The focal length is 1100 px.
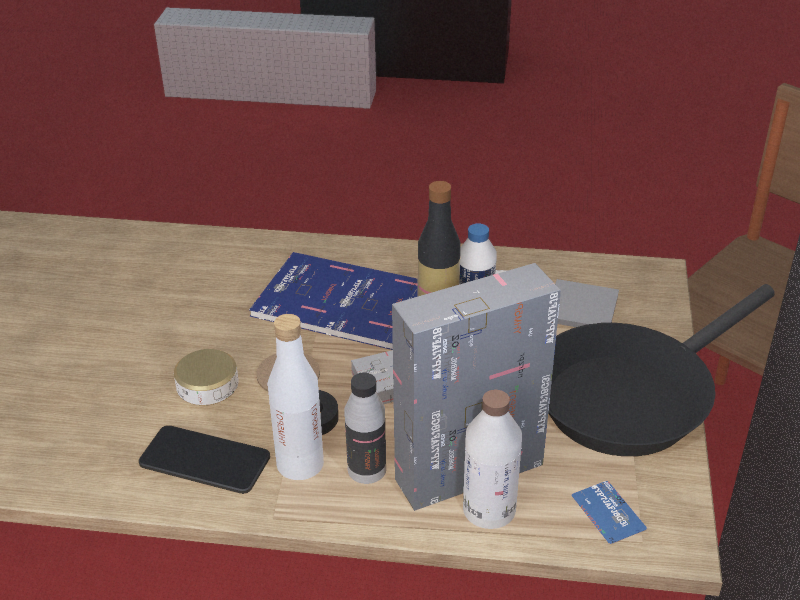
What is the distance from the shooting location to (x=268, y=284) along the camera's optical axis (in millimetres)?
1678

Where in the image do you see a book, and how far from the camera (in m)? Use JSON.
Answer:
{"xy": [336, 298], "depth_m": 1.649}

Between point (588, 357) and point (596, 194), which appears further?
point (596, 194)

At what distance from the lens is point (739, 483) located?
200.6 cm

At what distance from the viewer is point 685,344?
1509 mm

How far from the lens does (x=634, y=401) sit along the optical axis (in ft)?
4.86

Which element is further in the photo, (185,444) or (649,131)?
(649,131)

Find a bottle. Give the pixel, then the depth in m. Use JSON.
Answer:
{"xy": [492, 464], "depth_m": 1.247}

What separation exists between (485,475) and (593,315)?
1.443 ft

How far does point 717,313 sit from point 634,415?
1001 mm

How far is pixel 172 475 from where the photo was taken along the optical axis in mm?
1387

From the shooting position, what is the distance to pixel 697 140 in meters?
3.88

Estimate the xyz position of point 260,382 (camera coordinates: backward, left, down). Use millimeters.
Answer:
(-1517, 192, 114)

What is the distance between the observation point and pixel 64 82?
4.27 meters

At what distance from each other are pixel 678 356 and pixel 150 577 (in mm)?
1392

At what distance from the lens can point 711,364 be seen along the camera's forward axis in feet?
9.65

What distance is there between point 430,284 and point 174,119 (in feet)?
8.86

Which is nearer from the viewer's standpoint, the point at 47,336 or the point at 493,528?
the point at 493,528

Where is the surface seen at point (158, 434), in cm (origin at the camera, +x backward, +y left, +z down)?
(-143.6, 31.5, 17.5)
